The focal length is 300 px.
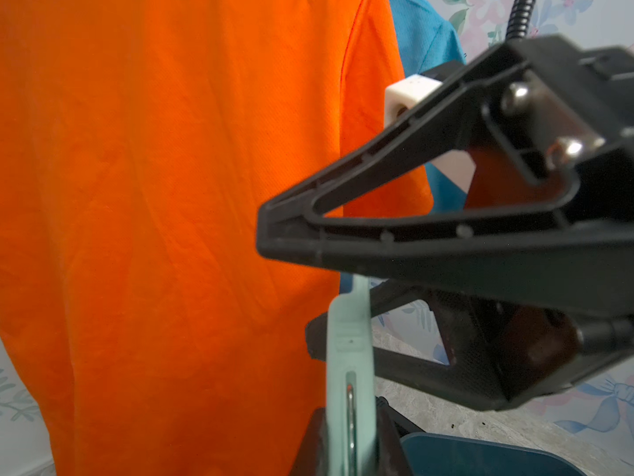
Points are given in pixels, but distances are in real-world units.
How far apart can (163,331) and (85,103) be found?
0.582ft

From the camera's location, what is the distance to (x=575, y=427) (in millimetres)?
478

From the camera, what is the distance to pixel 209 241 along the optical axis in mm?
257

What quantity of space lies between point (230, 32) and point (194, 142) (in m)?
0.076

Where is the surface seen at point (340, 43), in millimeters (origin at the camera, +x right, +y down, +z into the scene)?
(16, -111, 187)

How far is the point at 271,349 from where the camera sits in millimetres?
227

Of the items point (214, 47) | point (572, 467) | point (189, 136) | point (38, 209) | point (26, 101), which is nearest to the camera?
point (214, 47)

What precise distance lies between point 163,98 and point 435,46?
210 mm

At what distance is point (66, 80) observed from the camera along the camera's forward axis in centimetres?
25.0

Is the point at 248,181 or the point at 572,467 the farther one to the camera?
the point at 572,467

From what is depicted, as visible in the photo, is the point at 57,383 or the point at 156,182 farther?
the point at 57,383

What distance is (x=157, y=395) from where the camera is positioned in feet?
0.947

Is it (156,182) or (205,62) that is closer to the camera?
(205,62)

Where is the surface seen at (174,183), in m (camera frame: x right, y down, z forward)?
(-0.109, -0.039, 0.247)

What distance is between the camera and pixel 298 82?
19.7cm

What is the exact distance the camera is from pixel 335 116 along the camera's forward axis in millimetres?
192

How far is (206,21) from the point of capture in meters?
0.215

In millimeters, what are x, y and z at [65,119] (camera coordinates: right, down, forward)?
(-190, -84, 255)

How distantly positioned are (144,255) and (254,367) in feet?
0.414

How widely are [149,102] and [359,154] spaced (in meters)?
0.212

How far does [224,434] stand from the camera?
0.952 feet

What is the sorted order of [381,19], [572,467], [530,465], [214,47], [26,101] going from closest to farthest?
1. [381,19]
2. [214,47]
3. [26,101]
4. [572,467]
5. [530,465]

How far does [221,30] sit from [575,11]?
533 millimetres
